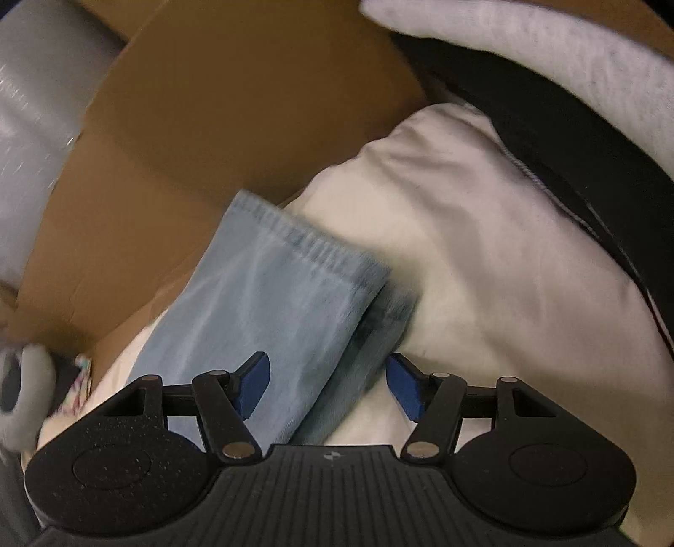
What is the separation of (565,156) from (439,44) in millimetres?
85

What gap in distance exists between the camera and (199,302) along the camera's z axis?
25.8 cm

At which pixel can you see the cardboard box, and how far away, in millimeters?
[232, 126], 207 millimeters

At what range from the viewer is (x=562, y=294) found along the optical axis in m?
0.108

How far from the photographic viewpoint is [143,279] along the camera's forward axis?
0.348 meters

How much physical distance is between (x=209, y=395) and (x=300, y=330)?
0.340ft

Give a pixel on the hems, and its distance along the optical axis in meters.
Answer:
[312,248], 0.195 meters

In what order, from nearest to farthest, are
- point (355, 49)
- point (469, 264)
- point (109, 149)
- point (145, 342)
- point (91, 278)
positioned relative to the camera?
point (469, 264) < point (355, 49) < point (109, 149) < point (145, 342) < point (91, 278)

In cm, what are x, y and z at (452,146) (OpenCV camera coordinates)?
(7.1, -8.9, 17.2)

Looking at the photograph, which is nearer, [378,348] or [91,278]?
[378,348]

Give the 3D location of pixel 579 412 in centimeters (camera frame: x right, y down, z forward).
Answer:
(9.4, 4.9, 8.8)

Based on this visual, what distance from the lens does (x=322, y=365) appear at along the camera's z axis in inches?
6.00

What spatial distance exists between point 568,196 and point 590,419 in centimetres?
9.7

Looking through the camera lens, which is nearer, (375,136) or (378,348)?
(378,348)

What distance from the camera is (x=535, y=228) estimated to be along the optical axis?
124 millimetres

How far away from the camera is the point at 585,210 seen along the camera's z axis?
0.332 ft

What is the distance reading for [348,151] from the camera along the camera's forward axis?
24.1cm

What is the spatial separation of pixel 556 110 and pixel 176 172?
0.271 m

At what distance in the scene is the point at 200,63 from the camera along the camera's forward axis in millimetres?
155
